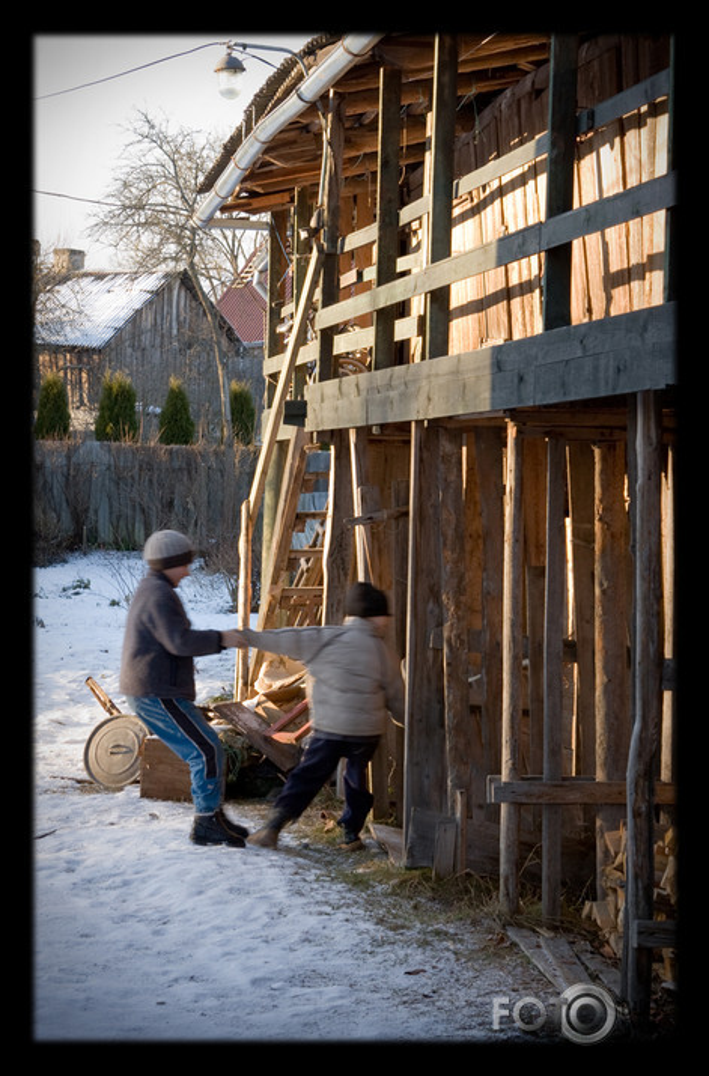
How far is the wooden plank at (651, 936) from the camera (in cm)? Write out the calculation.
Opposite edges: (631, 933), (676, 933)
Physical size ≈ 18.0 cm
Size in the image = 676 − 631 = 45 px
Focal length ≈ 1300 px
Depth = focal length × physical size / size in the image = 1300 × 18.0 / 45 = 520.0 cm
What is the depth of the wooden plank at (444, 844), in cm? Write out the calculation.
Opposite edges: (447, 817), (443, 877)
Physical size ≈ 34.8 cm
Size in the image = √((447 − 443)² + (877 − 817)²) = 60 px
Depth = focal length × physical size / size in the image = 1300 × 34.8 / 60 = 754.0 cm
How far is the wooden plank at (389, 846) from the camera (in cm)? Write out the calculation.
Opposite edges: (397, 827), (397, 867)
Physical size ≈ 25.3 cm
Size in the image = 867 − 827 = 40 px
Depth = focal length × physical size / size in the image = 1300 × 25.3 / 40 = 822.2 cm
